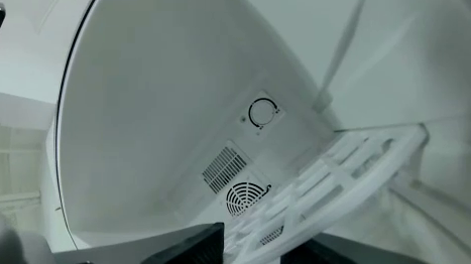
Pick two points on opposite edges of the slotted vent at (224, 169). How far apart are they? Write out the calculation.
Real span ≈ 4.8 cm
Edge pixels: (213, 159), (233, 178)
Apparent span = √((233 - 213)² + (178 - 159)²) = 28 px
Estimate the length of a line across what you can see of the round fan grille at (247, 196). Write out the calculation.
Real span ≈ 4.6 cm
Edge pixels: (236, 183), (254, 204)
Apparent span = √((254 - 236)² + (204 - 183)²) = 28 px
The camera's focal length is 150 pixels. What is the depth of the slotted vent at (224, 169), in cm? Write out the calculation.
Distance from the camera = focal length × real span / apparent span = 150 × 4.8 / 28 = 25.7 cm
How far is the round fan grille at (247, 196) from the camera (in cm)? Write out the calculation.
Distance from the camera = focal length × real span / apparent span = 150 × 4.6 / 28 = 24.6 cm
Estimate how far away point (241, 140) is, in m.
0.244
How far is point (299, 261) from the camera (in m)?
0.073
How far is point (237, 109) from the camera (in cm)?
23.3
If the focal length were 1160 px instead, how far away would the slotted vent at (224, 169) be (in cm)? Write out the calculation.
Distance from the camera = focal length × real span / apparent span = 1160 × 4.8 / 28 = 198.9 cm
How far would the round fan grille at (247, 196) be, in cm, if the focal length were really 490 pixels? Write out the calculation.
Distance from the camera = focal length × real span / apparent span = 490 × 4.6 / 28 = 80.5 cm
